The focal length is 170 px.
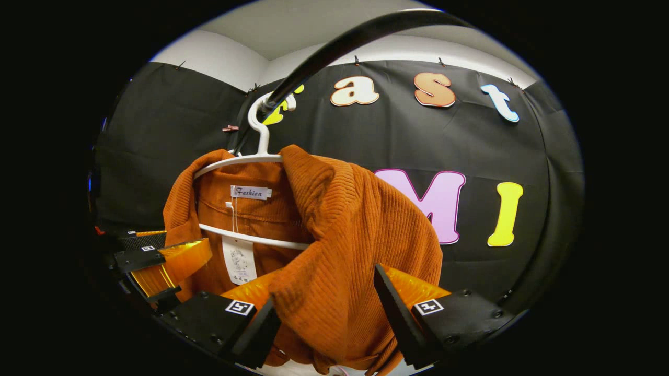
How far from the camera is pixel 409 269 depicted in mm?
125

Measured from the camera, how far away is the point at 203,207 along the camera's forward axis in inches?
6.70

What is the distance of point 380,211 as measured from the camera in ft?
0.458

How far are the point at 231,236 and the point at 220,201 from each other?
0.052 m

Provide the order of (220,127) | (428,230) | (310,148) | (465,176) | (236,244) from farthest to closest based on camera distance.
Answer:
(220,127) > (310,148) > (465,176) > (236,244) > (428,230)

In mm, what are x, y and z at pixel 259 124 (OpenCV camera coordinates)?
(-83, -84, 156)

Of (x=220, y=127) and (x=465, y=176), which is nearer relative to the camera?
(x=465, y=176)

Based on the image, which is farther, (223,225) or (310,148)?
(310,148)

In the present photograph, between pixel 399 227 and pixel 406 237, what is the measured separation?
0.51 inches

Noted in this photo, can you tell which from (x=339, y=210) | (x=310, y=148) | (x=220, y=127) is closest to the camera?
(x=339, y=210)

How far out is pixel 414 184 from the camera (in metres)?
0.536

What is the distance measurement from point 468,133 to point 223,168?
2.517ft

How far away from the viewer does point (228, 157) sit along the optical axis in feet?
0.562

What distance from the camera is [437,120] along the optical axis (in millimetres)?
522

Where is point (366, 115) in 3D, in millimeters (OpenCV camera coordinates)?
(126, -360, 619)

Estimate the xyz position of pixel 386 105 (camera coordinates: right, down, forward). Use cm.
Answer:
(21.3, -41.3, 59.4)

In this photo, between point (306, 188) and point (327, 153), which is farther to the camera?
point (327, 153)

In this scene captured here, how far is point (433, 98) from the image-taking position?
523 mm

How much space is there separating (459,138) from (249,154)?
1.011 meters

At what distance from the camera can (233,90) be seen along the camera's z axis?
798mm

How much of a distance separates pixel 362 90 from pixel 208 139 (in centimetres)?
89.9

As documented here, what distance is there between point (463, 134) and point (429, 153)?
0.629ft

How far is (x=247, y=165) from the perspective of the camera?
17.5 centimetres
